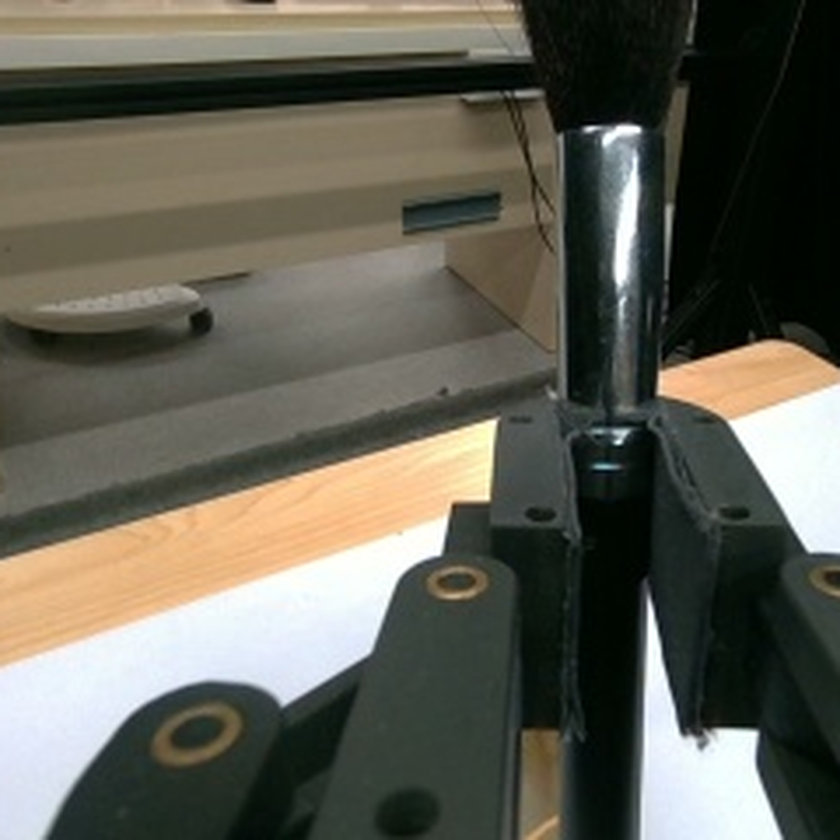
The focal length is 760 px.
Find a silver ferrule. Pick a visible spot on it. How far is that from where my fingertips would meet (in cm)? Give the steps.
Where the fingertips would meet: pixel (594, 470), depth ≈ 11.4 cm
Silver ferrule: pixel (614, 236), depth ≈ 8.0 cm
Forward = object depth - fingertip depth = 8.0 - 11.4 = -3.4 cm
Right of the fingertips ≈ -0.1 cm
Down from the fingertips ≈ -2.7 cm
Straight-line distance = sqrt(forward^2 + right^2 + down^2) = sqrt((-3.4)^2 + (-0.1)^2 + (-2.7)^2) = 4.3 cm
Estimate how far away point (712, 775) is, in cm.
29.6
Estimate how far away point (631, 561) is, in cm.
8.8
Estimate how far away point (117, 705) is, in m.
0.308
